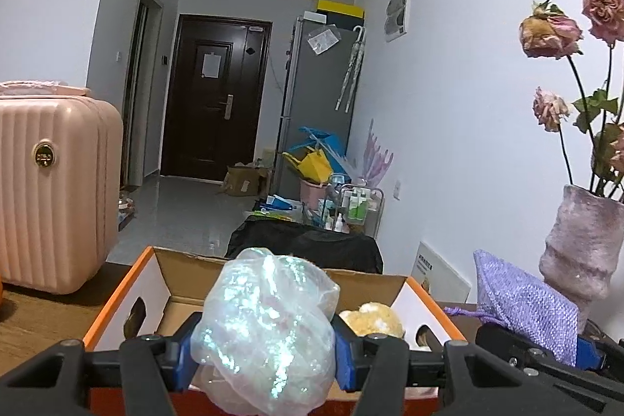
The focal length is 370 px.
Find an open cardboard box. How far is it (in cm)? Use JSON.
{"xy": [169, 280], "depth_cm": 44.0}
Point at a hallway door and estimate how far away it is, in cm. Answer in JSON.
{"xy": [212, 96], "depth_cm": 443.9}
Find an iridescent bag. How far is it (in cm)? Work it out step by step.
Position in the image: (268, 334)
Edges: (198, 323), (334, 345)
Apparent span = √((334 - 198)² + (345 - 323)²) = 138 px
True span ≈ 4.4 cm
Depth = focal length × true span / apparent span = 370 × 4.4 / 138 = 11.8 cm
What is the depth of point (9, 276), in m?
0.38
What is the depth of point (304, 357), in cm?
10.8
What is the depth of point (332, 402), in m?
0.22
